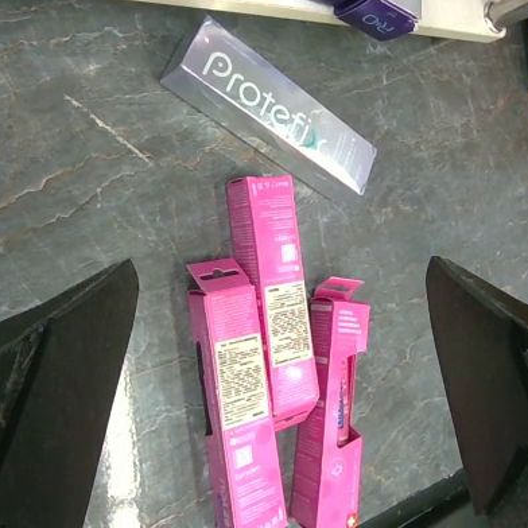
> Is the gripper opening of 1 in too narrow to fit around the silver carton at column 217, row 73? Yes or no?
Yes.
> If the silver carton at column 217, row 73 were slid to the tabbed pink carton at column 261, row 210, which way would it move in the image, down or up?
Down.
